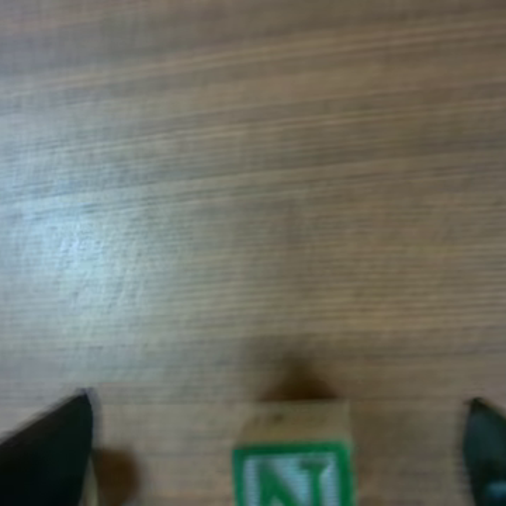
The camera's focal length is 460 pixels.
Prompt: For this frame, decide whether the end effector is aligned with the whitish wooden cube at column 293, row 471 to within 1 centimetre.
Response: No

